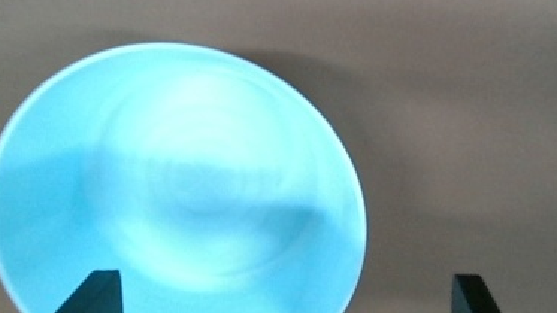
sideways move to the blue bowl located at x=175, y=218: 4.9 centimeters left
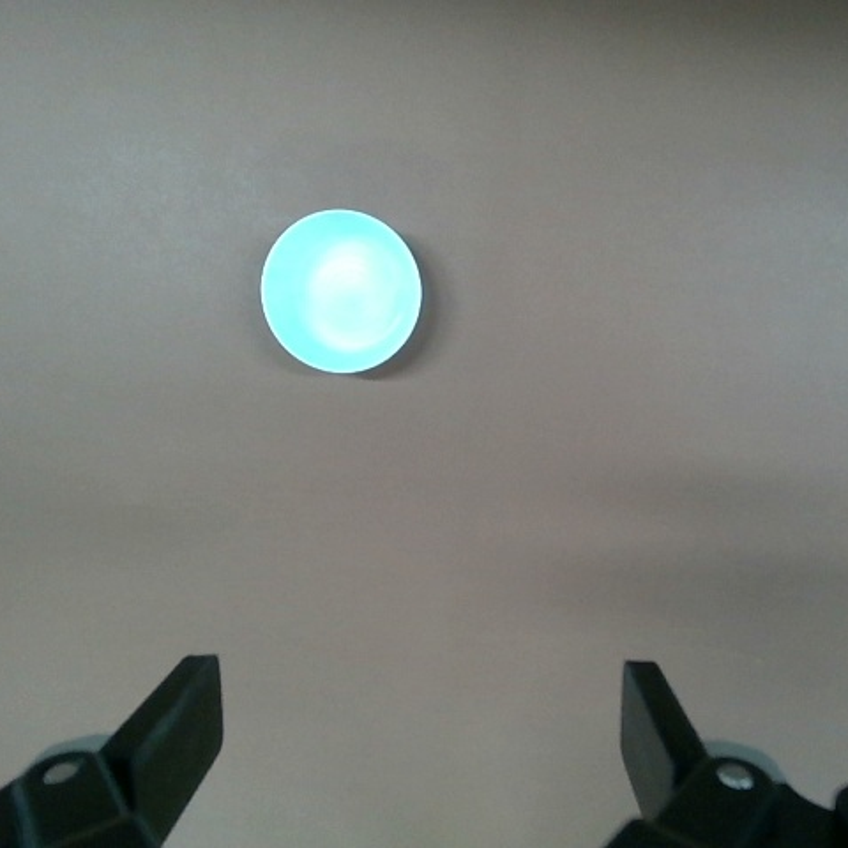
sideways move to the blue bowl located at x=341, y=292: 8.9 centimeters left
